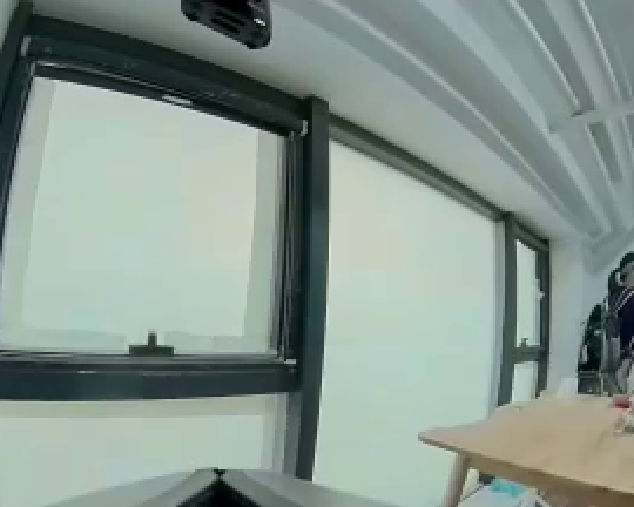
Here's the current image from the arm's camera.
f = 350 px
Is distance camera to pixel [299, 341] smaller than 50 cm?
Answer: no
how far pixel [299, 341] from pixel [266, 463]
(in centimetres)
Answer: Best guess: 41.0 cm.
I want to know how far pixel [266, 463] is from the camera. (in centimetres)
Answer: Somewhere near 98.6 cm.
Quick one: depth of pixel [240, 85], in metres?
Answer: Roughly 1.001 m.
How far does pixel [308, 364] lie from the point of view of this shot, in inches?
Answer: About 39.7 in from the camera.
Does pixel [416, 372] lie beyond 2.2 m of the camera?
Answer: no
